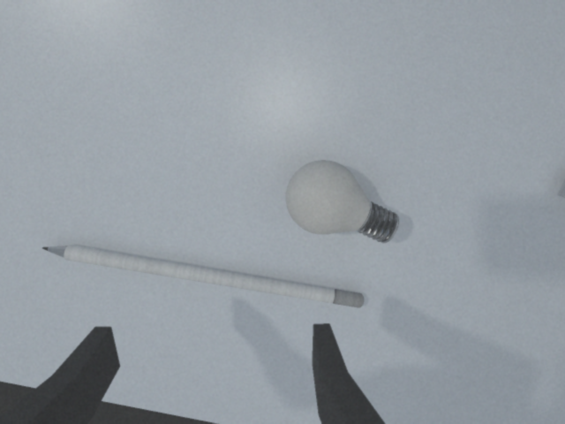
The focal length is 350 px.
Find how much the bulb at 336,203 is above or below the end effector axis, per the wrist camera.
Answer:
35 mm up relative to the gripper axis.
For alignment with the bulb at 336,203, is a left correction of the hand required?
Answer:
No.
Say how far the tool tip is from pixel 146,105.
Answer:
Estimated at 95 mm.
